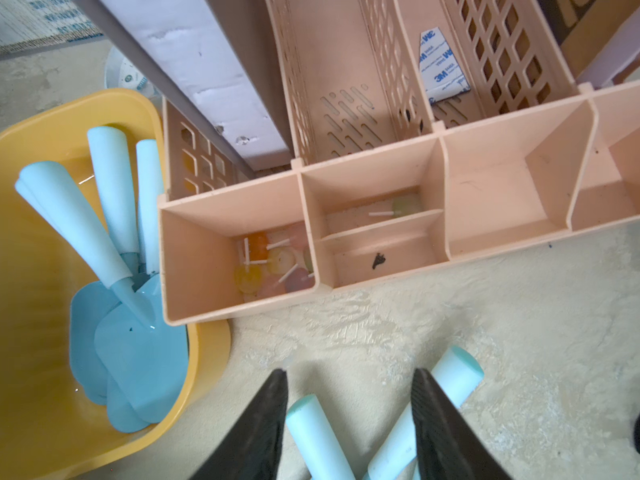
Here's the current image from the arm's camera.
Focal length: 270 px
Q: Is the gripper currently to the right of the pale blue plastic toy shovel located at <141, 352>, so that it must move left? Write 1 for yes and 0 for no.
A: 1
Q: Along the direction of approach, how far does the pale blue plastic toy shovel located at <141, 352> lie ahead of the tips? Answer in a sentence.
A: The gripper's remaining advance to be level with the pale blue plastic toy shovel located at <141, 352> is 7.8 cm.
